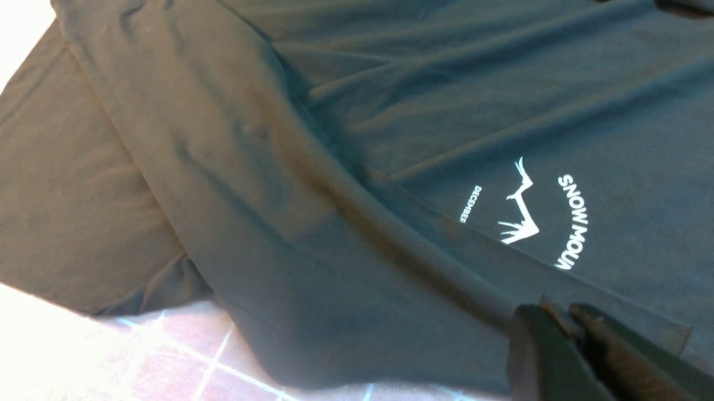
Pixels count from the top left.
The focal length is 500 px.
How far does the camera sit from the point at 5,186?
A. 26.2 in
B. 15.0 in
B. 15.0 in
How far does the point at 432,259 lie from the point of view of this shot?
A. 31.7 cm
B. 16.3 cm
A. 31.7 cm
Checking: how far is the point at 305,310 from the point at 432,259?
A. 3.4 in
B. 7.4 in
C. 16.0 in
A. 3.4 in
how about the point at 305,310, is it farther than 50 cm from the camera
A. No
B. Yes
A. No
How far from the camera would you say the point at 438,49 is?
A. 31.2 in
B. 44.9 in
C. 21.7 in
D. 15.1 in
D. 15.1 in
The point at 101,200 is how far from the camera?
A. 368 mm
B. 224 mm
A. 368 mm
